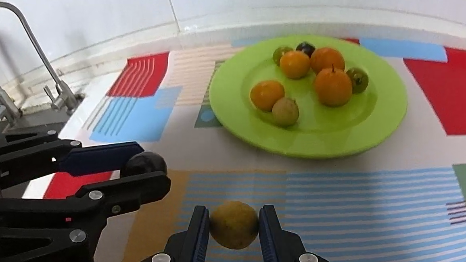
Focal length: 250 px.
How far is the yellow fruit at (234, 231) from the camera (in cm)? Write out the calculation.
Physical size ≈ 2.5 cm
Opposite edges: (234, 200), (234, 250)
Size in the image = 250 − 200 = 50 px
Depth = focal length × physical size / size in the image = 250 × 2.5 / 50 = 12.5 cm
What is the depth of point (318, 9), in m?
0.305
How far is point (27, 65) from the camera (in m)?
0.440
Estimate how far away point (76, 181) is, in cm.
23.8
